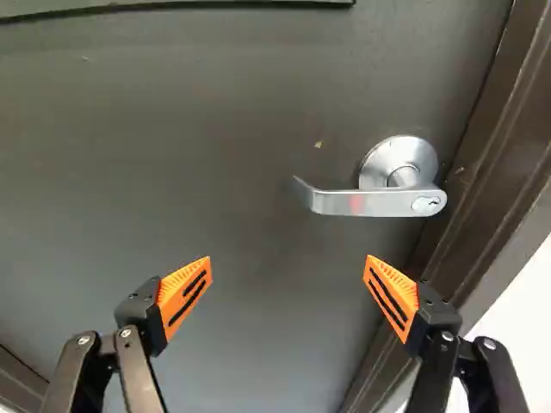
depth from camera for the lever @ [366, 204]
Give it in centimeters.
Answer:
18.4 centimeters
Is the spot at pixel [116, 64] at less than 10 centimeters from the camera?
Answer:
No
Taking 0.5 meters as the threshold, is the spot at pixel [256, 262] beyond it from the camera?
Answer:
No
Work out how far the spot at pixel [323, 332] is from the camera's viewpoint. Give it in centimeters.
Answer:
38.9 centimeters
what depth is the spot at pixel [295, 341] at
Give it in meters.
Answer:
0.403 meters
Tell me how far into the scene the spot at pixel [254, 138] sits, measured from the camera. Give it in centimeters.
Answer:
22.2 centimeters
